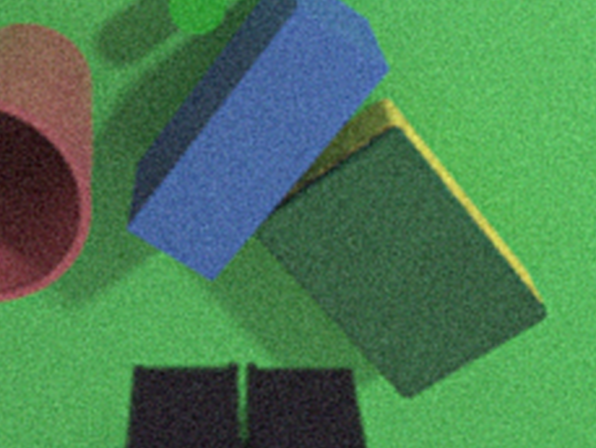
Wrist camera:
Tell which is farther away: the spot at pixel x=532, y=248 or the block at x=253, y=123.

The spot at pixel x=532, y=248

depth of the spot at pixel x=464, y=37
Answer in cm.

37.9 cm

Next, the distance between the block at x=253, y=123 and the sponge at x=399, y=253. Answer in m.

0.090 m

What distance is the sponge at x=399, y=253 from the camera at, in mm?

388 mm

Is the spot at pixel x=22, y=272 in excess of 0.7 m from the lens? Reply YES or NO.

NO

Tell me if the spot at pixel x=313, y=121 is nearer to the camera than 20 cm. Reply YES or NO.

NO

